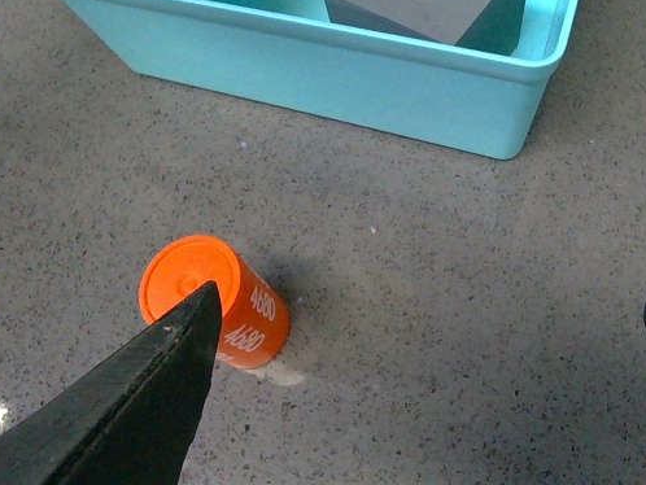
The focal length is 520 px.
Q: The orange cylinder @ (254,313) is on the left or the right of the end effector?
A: Left, no doubt.
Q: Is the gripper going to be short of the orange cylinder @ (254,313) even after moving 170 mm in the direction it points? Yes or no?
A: no
